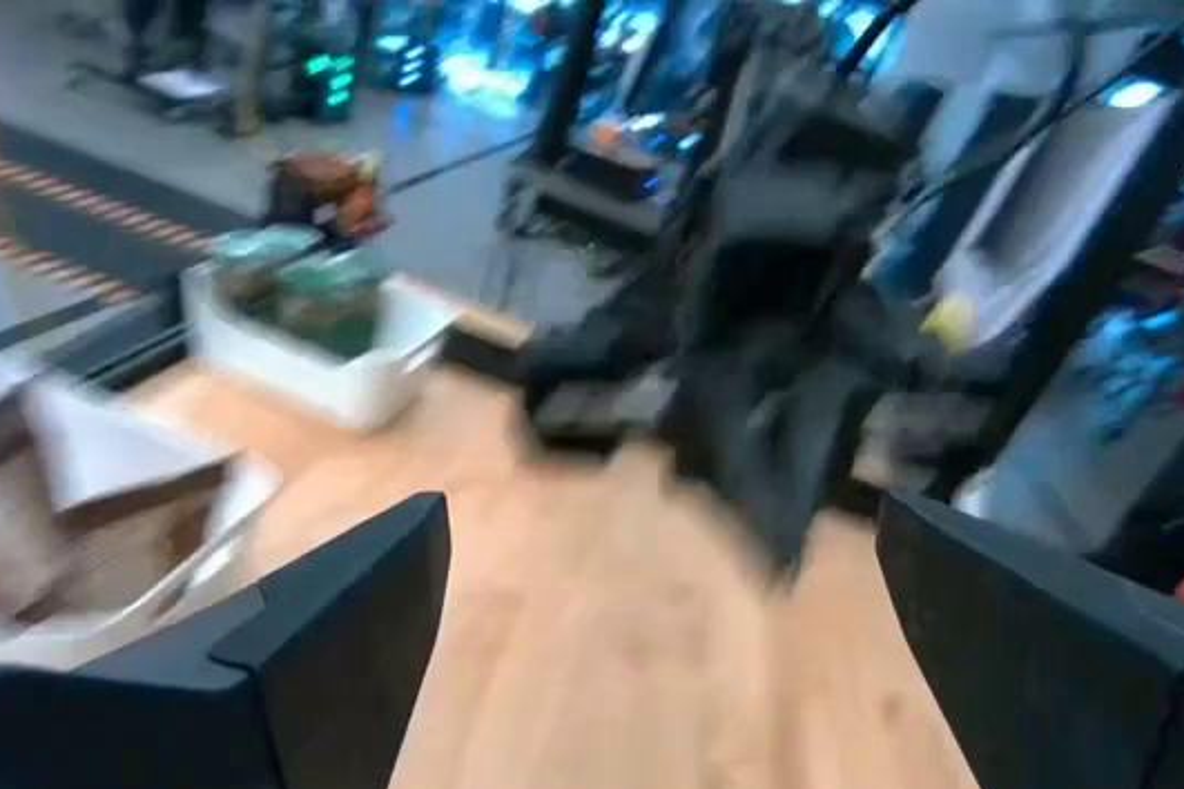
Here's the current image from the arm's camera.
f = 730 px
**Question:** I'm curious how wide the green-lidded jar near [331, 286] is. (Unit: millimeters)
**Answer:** Close to 82 mm.

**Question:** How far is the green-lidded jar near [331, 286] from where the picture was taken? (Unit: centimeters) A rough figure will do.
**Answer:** 61 cm.

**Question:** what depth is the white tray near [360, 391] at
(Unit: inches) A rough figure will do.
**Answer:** I'd estimate 24 in.

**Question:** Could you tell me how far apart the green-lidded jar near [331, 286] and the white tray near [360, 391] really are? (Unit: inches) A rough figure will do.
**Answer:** Looks like 4 in.

